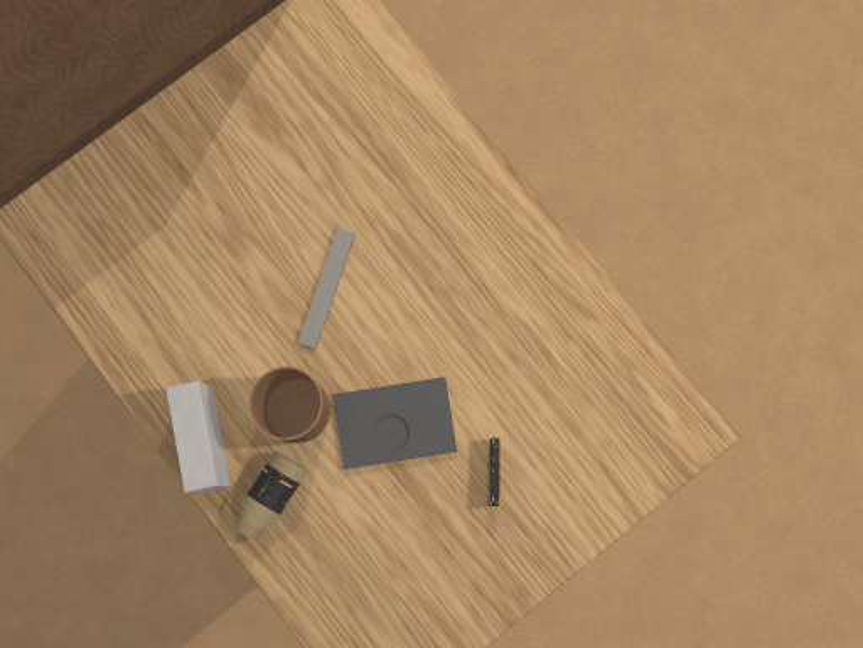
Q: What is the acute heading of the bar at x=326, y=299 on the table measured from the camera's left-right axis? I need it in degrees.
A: 72
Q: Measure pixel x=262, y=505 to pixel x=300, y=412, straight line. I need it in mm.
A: 113
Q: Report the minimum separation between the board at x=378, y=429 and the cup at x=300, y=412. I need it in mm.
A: 6
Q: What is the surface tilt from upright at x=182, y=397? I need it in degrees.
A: 90
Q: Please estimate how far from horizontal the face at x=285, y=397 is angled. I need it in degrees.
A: 0
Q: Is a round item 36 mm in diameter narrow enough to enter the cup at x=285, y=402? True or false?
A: true
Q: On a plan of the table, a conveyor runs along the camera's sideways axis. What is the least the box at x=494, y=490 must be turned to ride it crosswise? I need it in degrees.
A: 2
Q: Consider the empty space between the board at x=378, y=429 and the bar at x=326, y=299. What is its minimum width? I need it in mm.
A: 55
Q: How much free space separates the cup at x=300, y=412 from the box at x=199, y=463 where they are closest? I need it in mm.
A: 50
